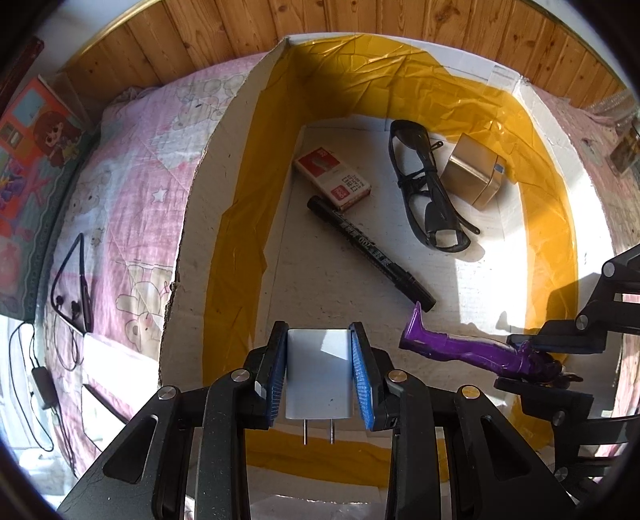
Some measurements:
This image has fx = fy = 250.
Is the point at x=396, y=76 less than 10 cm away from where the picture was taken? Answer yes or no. No
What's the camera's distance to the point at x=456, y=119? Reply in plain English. The point at x=456, y=119 appears at a camera distance of 18.6 cm.
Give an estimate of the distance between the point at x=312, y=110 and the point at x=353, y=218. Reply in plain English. The distance of the point at x=312, y=110 from the point at x=353, y=218 is about 12.4 cm.
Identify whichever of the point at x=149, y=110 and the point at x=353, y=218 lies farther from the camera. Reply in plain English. Comparing the point at x=353, y=218 and the point at x=149, y=110, the more distant object is the point at x=149, y=110.
